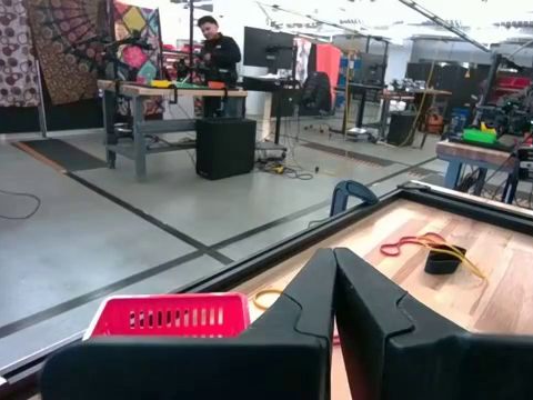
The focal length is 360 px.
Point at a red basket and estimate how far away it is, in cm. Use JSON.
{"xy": [210, 315], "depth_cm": 29.7}
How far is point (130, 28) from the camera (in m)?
3.305
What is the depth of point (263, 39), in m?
4.246
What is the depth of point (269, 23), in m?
4.789
